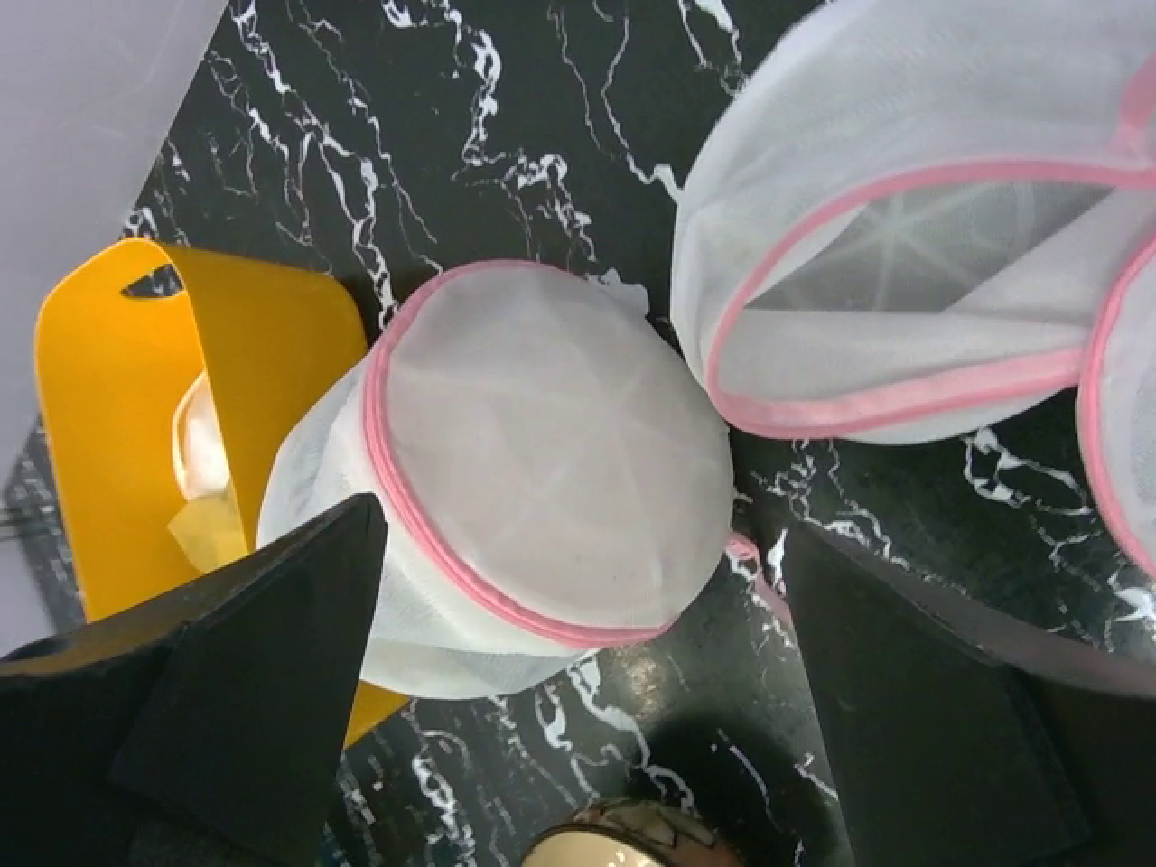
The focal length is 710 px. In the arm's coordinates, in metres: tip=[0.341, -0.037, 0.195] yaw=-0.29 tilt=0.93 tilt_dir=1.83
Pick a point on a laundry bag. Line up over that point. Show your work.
Laundry bag: pixel (539, 447)
Spot straight below the gripper: (828, 444)
Error right in the image: about -0.068 m
Error up in the image: about 0.006 m
Image right, in the arm's axes = (cos(yaw), sin(yaw)) = (cos(-0.29), sin(-0.29)) = (0.958, -0.286)
Image up, in the arm's axes = (-sin(yaw), cos(yaw)) = (0.286, 0.958)
Move = error right * image right + error up * image up = -0.068 * (0.958, -0.286) + 0.006 * (0.286, 0.958) = (-0.063, 0.025) m
Target = tip + move = (0.341, -0.037) + (-0.063, 0.025) = (0.278, -0.012) m
Length of the move = sqrt((-0.063)^2 + 0.025^2) = 0.068 m
Lined up before the move (within 0.02 m)? 0.068 >= 0.02, so no
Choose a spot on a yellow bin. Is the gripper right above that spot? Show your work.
Yellow bin: pixel (271, 333)
Spot straight below the gripper: (828, 444)
Error right in the image: about -0.274 m
Error up in the image: about 0.051 m
Image right, in the arm's axes = (cos(yaw), sin(yaw)) = (cos(-0.29), sin(-0.29)) = (0.958, -0.286)
Image up, in the arm's axes = (-sin(yaw), cos(yaw)) = (0.286, 0.958)
Move = error right * image right + error up * image up = -0.274 * (0.958, -0.286) + 0.051 * (0.286, 0.958) = (-0.248, 0.127) m
Target = tip + move = (0.341, -0.037) + (-0.248, 0.127) = (0.093, 0.090) m
Length of the move = sqrt((-0.248)^2 + 0.127^2) = 0.279 m
Lined up (within 0.02 m)? 0.279 >= 0.02, so no
